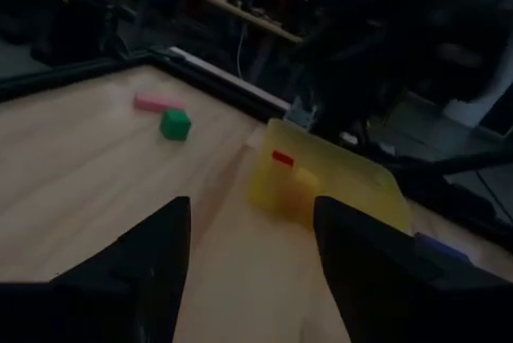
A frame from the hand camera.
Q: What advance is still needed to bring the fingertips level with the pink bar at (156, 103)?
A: 0.408 m
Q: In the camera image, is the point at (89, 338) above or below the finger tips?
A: below
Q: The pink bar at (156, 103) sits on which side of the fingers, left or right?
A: left
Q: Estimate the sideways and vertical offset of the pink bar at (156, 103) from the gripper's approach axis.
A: left: 0.111 m, then down: 0.048 m
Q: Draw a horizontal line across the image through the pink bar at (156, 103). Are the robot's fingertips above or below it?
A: below
